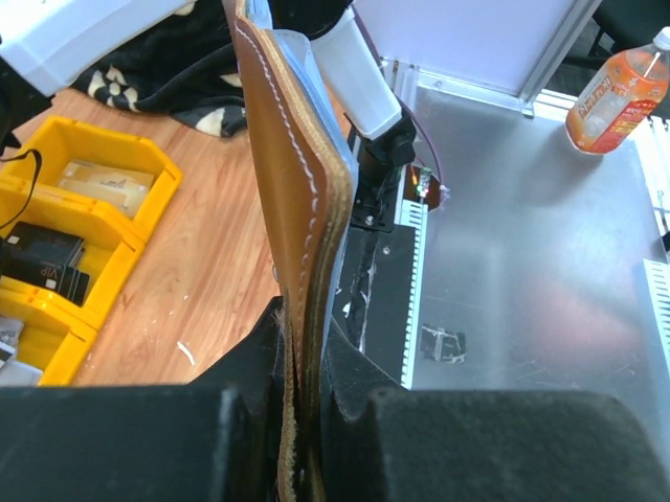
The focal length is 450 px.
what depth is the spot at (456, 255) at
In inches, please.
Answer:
Depth: 25.7 inches.
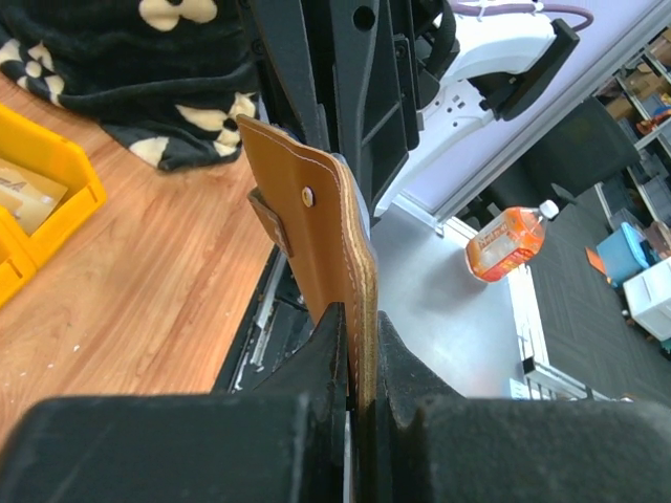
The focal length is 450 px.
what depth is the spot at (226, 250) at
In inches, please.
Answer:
Depth: 24.4 inches.
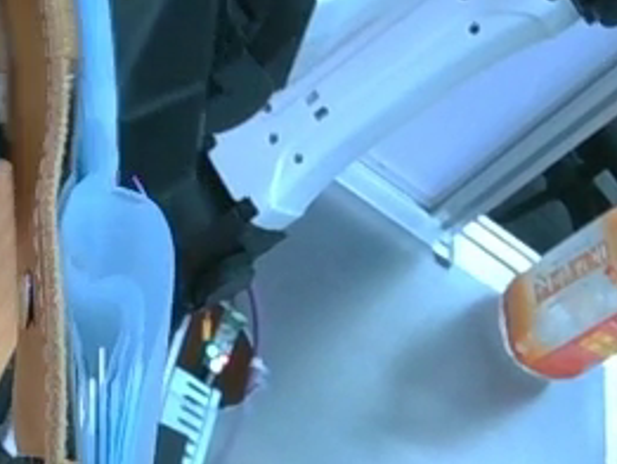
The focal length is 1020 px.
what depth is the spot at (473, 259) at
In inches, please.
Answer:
Depth: 39.5 inches.
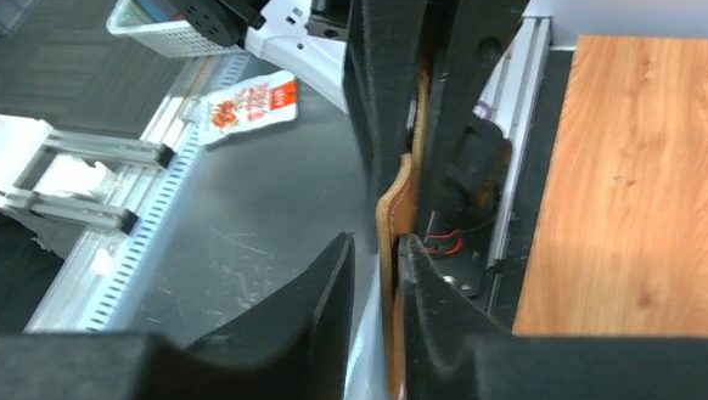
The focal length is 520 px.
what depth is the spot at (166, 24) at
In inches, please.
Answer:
Depth: 31.8 inches.
